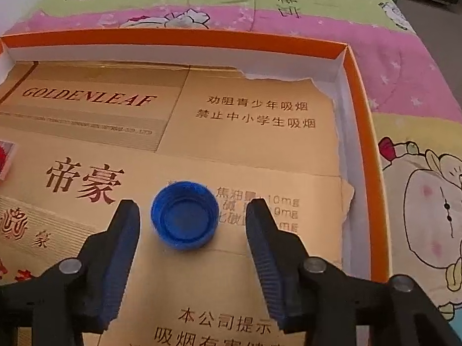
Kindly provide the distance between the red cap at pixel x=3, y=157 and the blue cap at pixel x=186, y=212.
Roughly 12.6 centimeters.
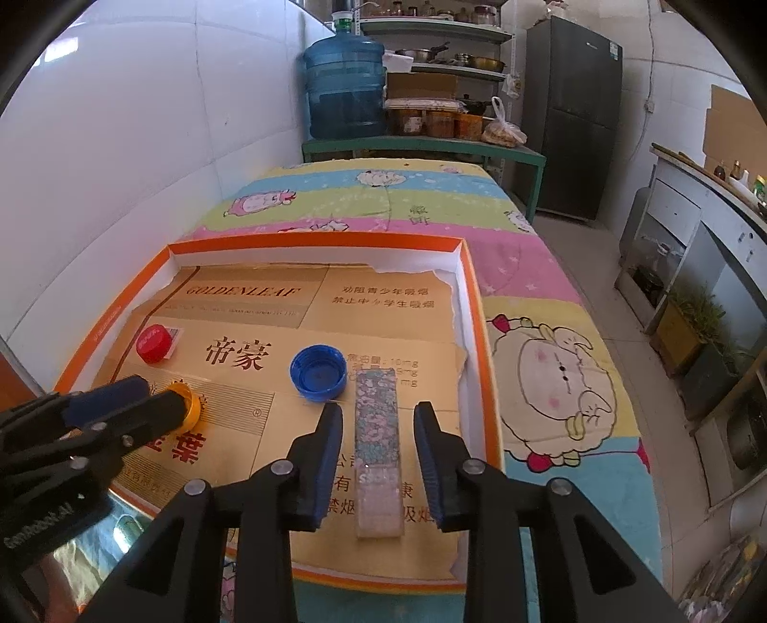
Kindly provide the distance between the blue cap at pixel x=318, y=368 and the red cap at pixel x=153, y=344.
Roughly 12.9 centimeters.
